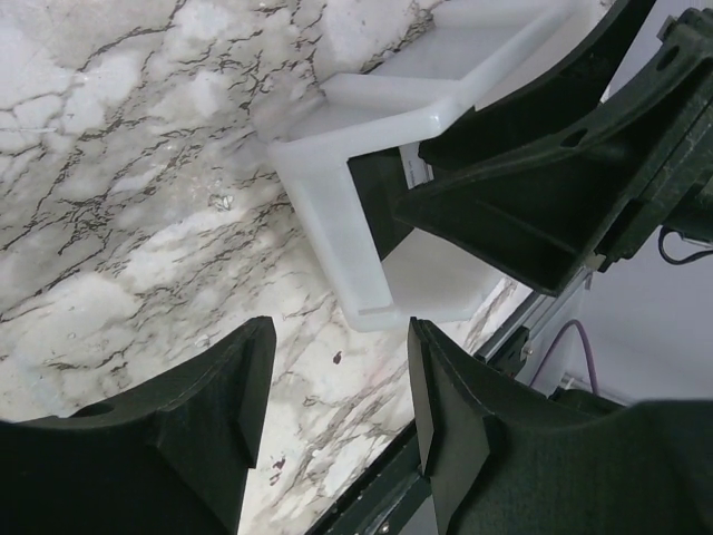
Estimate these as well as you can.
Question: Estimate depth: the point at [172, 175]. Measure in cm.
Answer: 17.5 cm

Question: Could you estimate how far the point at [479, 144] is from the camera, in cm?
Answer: 23.2 cm

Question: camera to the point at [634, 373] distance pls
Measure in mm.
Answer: 718 mm

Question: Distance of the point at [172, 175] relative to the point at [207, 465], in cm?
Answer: 12.7 cm

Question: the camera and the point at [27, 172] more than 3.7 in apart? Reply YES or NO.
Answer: YES

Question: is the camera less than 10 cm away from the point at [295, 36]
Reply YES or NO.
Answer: NO

